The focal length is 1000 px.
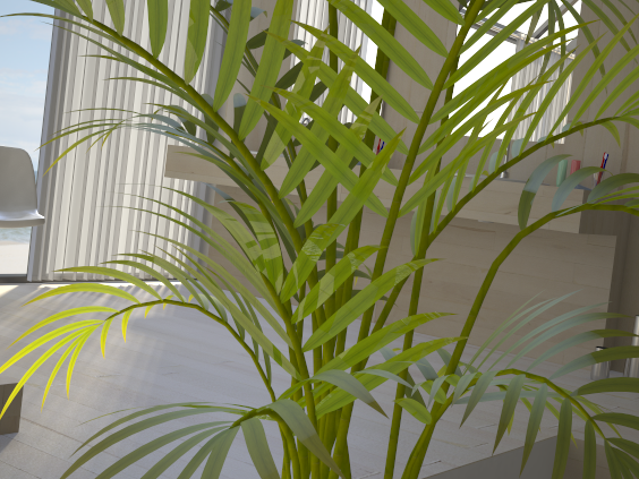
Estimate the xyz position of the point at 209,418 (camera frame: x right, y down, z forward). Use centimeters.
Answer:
(-31, 50, 284)

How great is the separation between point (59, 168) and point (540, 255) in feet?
7.81

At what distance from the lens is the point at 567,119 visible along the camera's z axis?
179 inches

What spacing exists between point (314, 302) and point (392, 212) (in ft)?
0.40

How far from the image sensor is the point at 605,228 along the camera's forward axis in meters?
4.15

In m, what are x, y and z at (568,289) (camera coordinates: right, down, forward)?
(1.10, 0.22, 4.39)

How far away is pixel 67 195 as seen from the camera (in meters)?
5.07

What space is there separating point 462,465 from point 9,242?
1363 cm

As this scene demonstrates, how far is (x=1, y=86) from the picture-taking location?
14960 millimetres

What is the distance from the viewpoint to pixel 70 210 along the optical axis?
5.15 meters

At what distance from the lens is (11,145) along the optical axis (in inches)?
596

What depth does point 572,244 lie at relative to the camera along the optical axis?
14.4ft

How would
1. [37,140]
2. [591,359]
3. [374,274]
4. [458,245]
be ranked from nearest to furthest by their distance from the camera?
[591,359] < [374,274] < [458,245] < [37,140]

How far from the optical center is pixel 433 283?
4.83 meters

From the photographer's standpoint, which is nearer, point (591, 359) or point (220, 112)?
point (591, 359)

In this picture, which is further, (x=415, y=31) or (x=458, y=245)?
(x=458, y=245)

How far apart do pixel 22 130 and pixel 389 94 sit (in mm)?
15115

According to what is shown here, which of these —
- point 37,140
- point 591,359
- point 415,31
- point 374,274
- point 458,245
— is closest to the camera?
point 415,31

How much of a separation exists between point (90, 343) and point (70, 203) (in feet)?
5.20

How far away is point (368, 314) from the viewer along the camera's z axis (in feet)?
3.05

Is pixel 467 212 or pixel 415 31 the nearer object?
pixel 415 31

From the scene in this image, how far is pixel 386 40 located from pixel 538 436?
2443mm

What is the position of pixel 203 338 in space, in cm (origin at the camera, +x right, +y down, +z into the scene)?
(-47, 40, 410)
